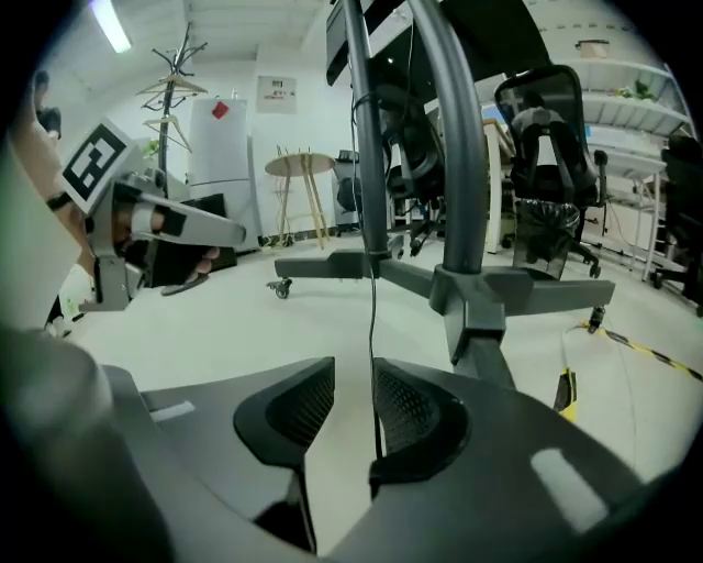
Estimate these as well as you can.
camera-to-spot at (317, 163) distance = 116.4 cm
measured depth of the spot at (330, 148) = 175.2 cm
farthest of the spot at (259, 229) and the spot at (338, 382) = The spot at (259, 229)
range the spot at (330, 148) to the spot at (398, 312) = 224.6 cm
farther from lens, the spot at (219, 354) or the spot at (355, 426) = The spot at (219, 354)
